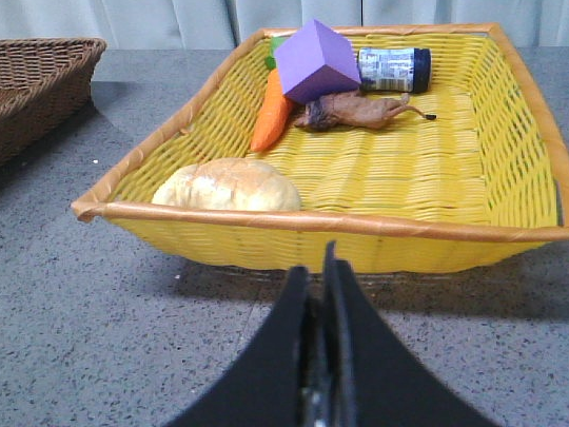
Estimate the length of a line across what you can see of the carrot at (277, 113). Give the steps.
True size ≈ 2.8 cm
Edge pixels: (260, 108), (287, 116)
Apparent size = √((287 − 260)² + (116 − 108)²) = 28 px
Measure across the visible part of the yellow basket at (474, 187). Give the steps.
True size ≈ 29.4 cm
Edge pixels: (125, 156), (564, 145)
Apparent size = √((564 − 125)² + (156 − 145)²) = 439 px
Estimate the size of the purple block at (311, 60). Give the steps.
True size ≈ 7.9 cm
Edge pixels: (279, 70), (352, 49)
Apparent size = √((352 − 279)² + (70 − 49)²) = 76 px
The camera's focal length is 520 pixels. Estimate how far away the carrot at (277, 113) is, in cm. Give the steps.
Depth = focal length × true size / apparent size = 520 × 2.8 / 28 = 52.0 cm
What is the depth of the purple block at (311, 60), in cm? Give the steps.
Depth = focal length × true size / apparent size = 520 × 7.9 / 76 = 54.1 cm
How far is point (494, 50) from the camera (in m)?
0.523
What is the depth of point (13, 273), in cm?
38.1
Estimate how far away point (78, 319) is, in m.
0.336
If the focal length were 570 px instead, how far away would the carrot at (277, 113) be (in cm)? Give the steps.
Depth = focal length × true size / apparent size = 570 × 2.8 / 28 = 57.0 cm
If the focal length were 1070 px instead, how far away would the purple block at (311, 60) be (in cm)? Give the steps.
Depth = focal length × true size / apparent size = 1070 × 7.9 / 76 = 111.2 cm
